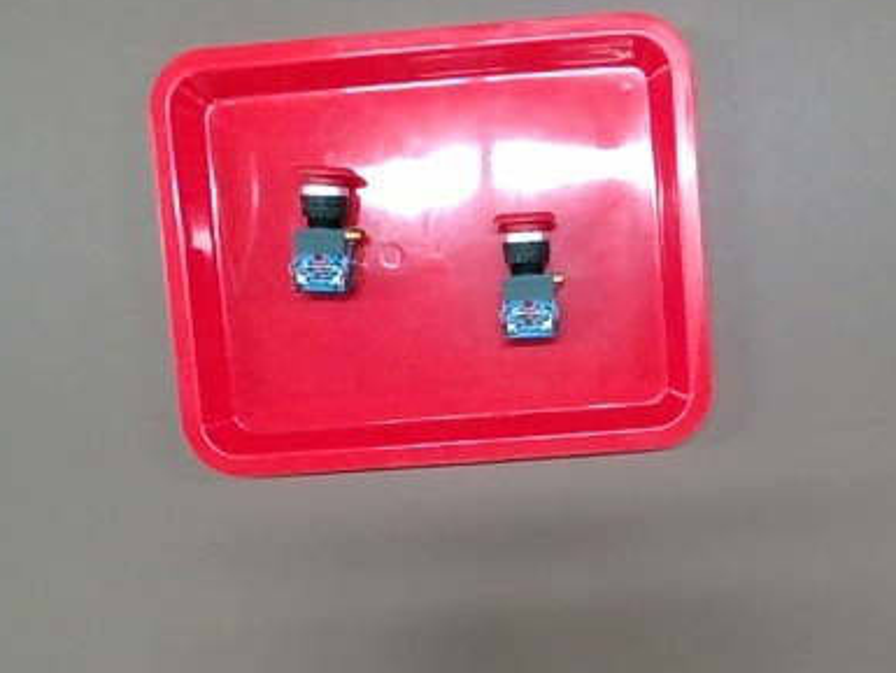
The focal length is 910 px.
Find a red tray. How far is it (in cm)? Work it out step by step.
Pixel: (468, 124)
Edges: (167, 265), (698, 227)
Span in pixels = sqrt((698 - 167)**2 + (265 - 227)**2) = 532 px
Real span ~ 32.7 cm
Distance = focal length * real span / span in pixels = 910 * 32.7 / 532 = 55.9 cm
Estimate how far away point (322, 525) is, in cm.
59.7
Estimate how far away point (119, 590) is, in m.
0.605
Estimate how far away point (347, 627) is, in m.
0.603
